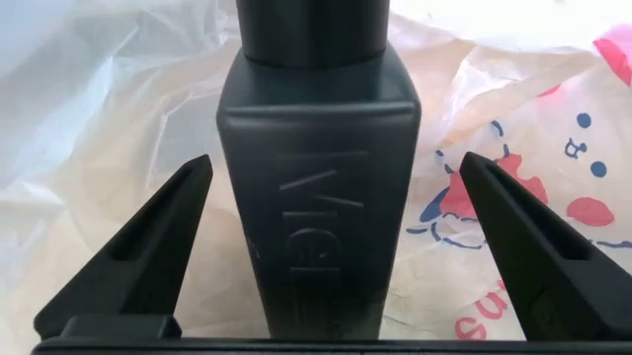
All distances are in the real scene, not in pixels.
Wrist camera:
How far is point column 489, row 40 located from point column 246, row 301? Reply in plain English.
My estimate is 154 mm.
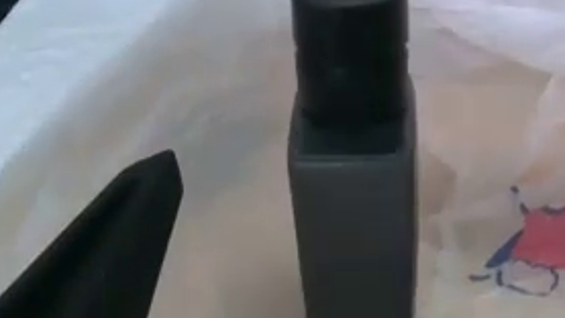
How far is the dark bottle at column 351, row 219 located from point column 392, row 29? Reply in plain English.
My estimate is 50 mm.
